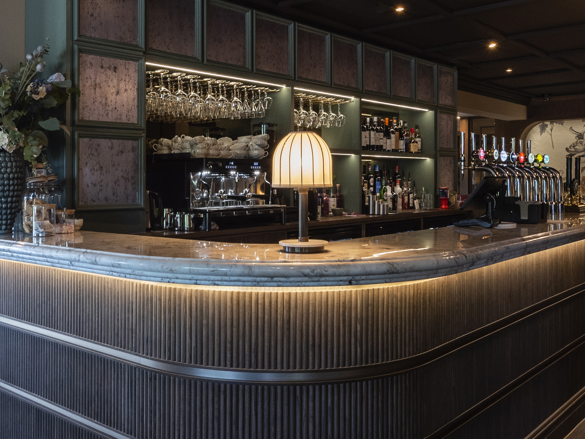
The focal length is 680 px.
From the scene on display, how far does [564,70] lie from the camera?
8.01 meters

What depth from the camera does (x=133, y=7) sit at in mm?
3870

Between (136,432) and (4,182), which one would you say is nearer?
(136,432)

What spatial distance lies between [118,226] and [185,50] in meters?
1.18

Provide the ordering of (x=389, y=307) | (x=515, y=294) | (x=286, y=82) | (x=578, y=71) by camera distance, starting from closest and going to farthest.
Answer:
1. (x=389, y=307)
2. (x=515, y=294)
3. (x=286, y=82)
4. (x=578, y=71)

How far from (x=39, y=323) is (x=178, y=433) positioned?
0.95 m

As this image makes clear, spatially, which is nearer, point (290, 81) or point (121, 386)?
point (121, 386)

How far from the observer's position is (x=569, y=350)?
3911 mm

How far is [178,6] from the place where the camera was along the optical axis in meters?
4.17

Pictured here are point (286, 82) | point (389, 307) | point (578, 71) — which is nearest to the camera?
point (389, 307)

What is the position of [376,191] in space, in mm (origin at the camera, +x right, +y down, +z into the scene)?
(763, -245, 6291)

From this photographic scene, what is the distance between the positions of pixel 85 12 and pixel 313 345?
2.38 meters

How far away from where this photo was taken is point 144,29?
3905 millimetres

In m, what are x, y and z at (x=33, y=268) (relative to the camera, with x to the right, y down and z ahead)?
(-1.13, 0.22, 2.90)

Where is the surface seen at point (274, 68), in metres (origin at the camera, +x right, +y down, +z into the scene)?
(-0.14, -1.07, 4.89)

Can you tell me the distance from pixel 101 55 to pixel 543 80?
260 inches

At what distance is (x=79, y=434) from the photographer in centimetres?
270

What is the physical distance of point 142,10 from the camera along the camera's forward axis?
3888 millimetres

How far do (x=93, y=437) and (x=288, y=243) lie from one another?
1.11 metres

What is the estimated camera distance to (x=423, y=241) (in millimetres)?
2903

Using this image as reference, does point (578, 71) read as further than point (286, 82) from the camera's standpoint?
Yes

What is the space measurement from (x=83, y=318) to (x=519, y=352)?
79.3 inches

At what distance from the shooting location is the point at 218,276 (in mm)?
2098
